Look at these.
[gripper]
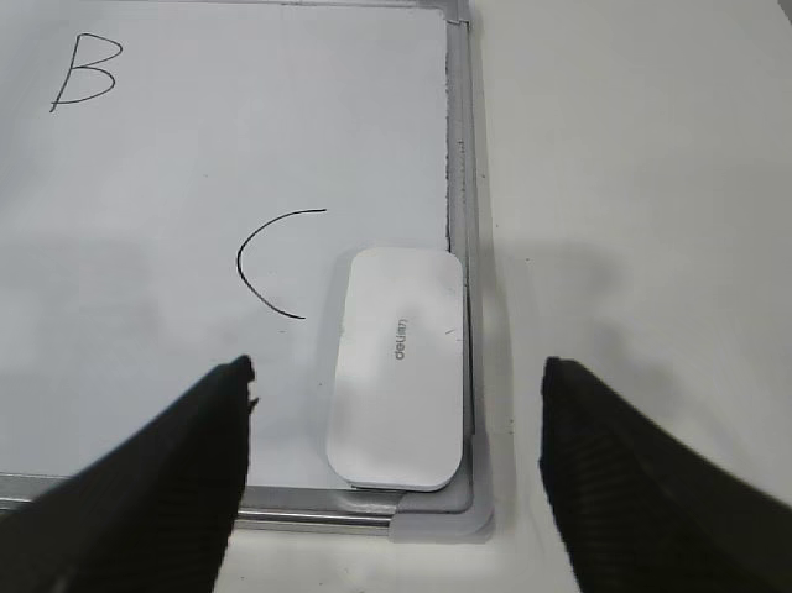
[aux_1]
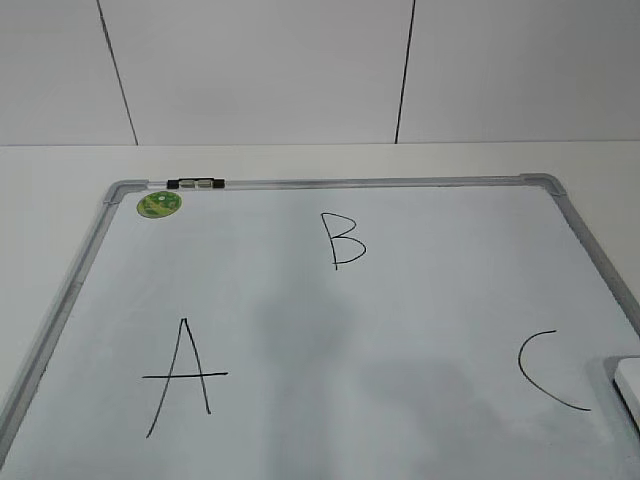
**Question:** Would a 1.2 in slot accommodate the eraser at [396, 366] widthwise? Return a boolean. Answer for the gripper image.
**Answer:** False

